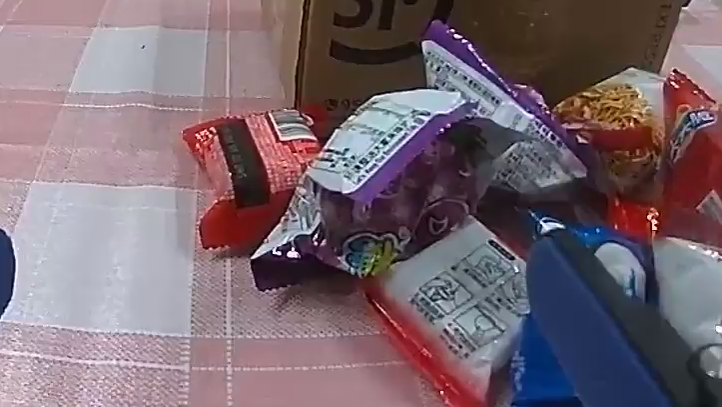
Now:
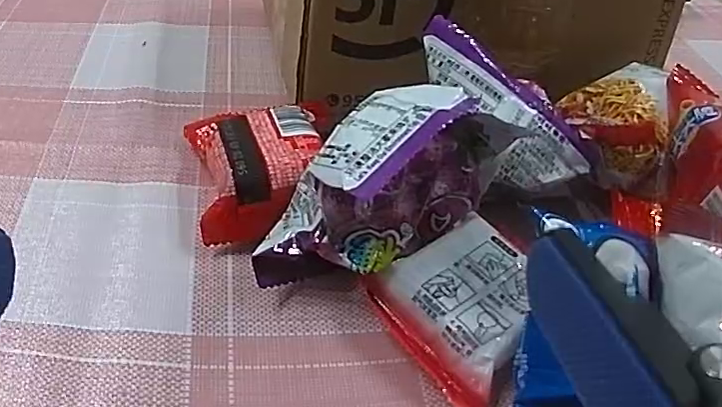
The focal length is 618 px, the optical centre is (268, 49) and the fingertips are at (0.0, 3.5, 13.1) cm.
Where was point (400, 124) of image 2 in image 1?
[398, 128]
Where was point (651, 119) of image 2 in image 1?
[648, 124]
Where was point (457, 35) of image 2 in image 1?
[455, 40]
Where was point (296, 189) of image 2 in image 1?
[294, 193]
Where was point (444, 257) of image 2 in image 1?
[442, 260]
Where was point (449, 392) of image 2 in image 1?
[447, 394]
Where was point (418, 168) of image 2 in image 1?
[416, 172]
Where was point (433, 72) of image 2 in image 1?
[431, 77]
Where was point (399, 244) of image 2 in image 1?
[397, 248]
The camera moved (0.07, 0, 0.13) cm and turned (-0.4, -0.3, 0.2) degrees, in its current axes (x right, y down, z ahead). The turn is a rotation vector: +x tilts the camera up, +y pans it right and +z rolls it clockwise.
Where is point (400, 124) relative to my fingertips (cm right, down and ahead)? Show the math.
Match in image 1: (398, 128)
Lens distortion: small
With the camera's turn undone = (398, 128) rotated by (0.4, 0.3, -0.2) degrees = (402, 123)
Shift in x = 402 - 400 = 2 px, too small to triangulate
Depth ≈ 17.8 cm
Right of the camera = (x - centre x) × depth / focal length = (400 - 268) × 17.8 / 618 = 3.8 cm
Down from the camera = (y - centre y) × depth / focal length = (124 - 49) × 17.8 / 618 = 2.2 cm
From the fingertips = (right, down, depth) - fingertips = (3.8, 2.2, 17.8) - (0.0, 3.5, 13.1) = (3.8, -1.3, 4.7) cm
Would the fingertips close on that exact spot? no
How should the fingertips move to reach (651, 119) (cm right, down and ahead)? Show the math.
Match in image 1: (648, 124)
Lens distortion: too large to triangulate
Depth ≈ 21.2 cm
Right of the camera ≈ 15.4 cm
Down from the camera ≈ 2.8 cm
From the fingertips = (right, down, depth) - fingertips = (15.4, 2.8, 21.2) - (0.0, 3.5, 13.1) = (15.4, -0.7, 8.1) cm
Would the fingertips close on that exact spot? no
